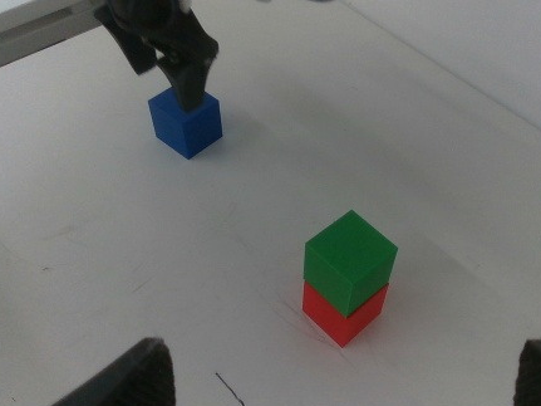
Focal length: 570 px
If this photo were printed on thin paper and held up to a light, would the green cube at pixel [349, 259] look to the left or right of the blue cube at pixel [187, 131] when seen from the back? Answer: left
If someone said the blue cube at pixel [187, 131] is to the right of the green cube at pixel [349, 259] in this photo, would they be wrong? Answer: yes
